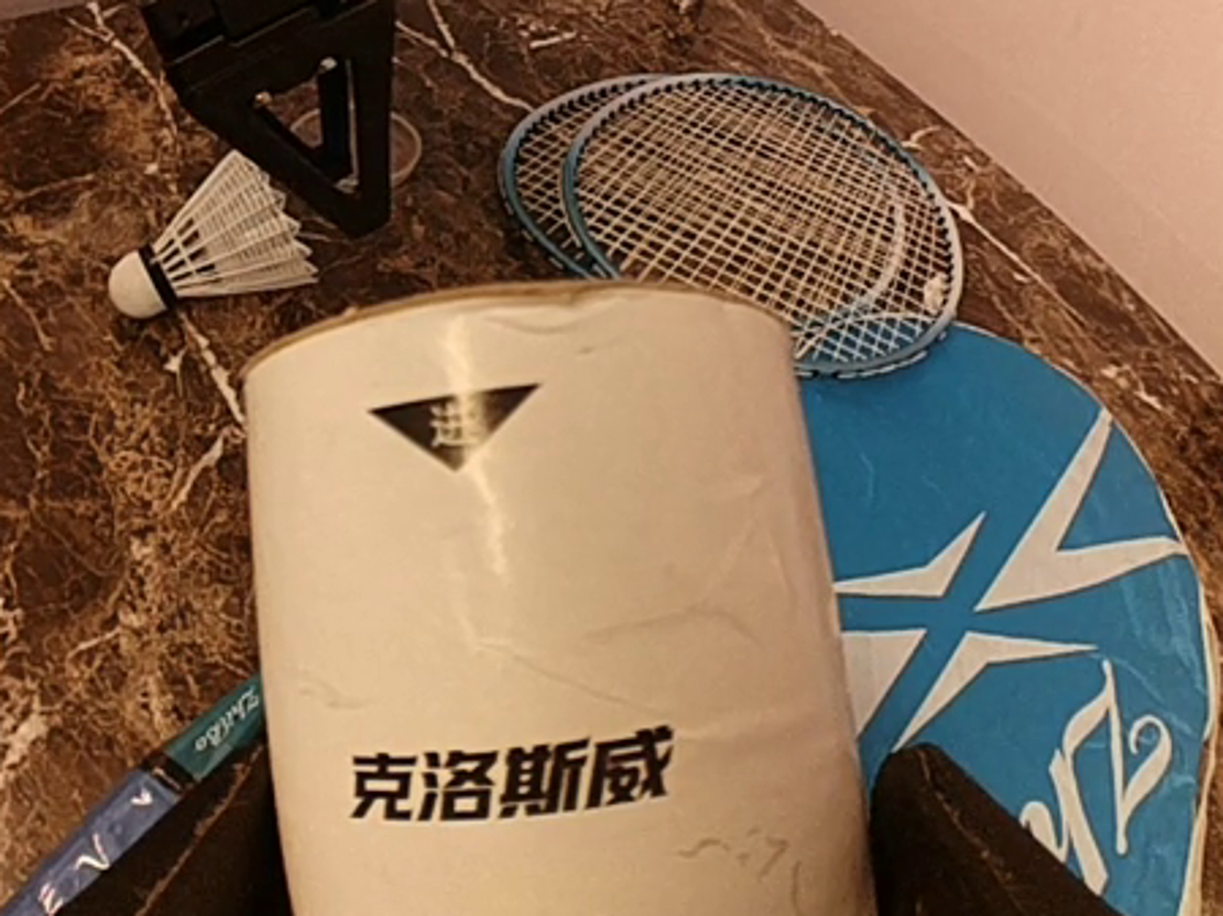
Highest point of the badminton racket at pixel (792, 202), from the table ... 20 mm
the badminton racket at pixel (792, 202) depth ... 489 mm
